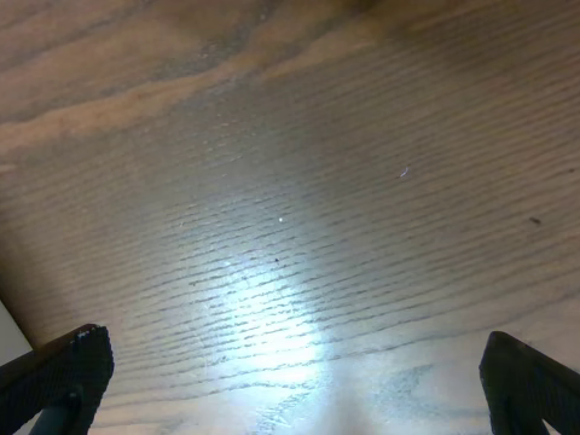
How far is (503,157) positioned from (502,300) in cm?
8.0

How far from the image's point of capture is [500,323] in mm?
220

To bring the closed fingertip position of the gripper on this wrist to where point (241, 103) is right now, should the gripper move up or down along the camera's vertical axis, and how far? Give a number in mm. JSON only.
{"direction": "up", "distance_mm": 91}

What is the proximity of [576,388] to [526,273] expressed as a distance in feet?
0.54

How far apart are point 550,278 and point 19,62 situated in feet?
0.98

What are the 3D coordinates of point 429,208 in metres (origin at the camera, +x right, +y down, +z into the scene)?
(0.073, -0.005, 0.203)

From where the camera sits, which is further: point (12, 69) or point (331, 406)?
point (331, 406)

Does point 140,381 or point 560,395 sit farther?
point 140,381

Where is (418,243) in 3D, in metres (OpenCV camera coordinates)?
(0.069, 0.014, 0.209)

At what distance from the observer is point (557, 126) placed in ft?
0.61

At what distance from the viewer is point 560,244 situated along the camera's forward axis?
20.4 centimetres

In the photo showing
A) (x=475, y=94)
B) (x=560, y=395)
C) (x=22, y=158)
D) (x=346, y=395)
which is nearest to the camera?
(x=560, y=395)

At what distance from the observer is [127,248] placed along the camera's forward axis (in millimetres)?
221

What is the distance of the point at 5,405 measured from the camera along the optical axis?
6.5 centimetres

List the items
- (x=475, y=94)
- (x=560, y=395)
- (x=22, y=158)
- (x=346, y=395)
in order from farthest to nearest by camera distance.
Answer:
(x=346, y=395)
(x=22, y=158)
(x=475, y=94)
(x=560, y=395)

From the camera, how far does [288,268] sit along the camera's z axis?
219 millimetres

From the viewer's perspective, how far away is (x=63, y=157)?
0.683 ft

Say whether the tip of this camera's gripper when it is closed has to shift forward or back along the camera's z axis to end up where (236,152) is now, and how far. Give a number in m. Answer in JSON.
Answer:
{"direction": "forward", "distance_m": 0.107}

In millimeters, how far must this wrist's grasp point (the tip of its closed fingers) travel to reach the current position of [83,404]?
47

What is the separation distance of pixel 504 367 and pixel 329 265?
0.13 metres

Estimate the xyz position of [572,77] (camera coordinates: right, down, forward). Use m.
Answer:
(0.132, -0.065, 0.181)

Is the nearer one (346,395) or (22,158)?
(22,158)

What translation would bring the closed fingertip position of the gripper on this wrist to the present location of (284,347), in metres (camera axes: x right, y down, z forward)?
(-0.003, 0.043, 0.138)

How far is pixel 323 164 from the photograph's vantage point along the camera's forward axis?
0.657 feet

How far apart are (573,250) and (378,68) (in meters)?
0.14

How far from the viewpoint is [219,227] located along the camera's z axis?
21.4 centimetres

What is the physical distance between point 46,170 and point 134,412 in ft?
0.53
